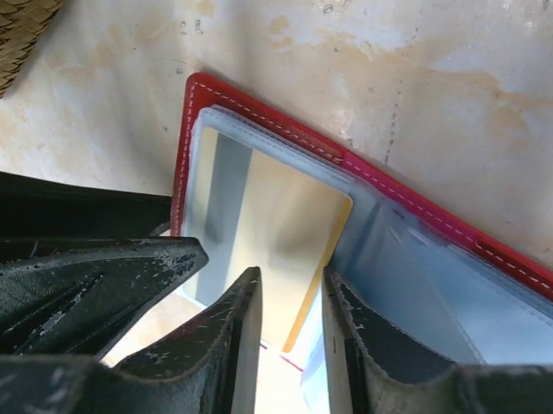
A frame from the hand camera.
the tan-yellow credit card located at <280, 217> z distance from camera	6 inches
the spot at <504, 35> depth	4 inches
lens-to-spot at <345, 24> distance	4 inches
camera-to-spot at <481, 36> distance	4 inches
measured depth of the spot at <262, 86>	5 inches
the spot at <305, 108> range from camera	5 inches
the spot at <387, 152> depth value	5 inches
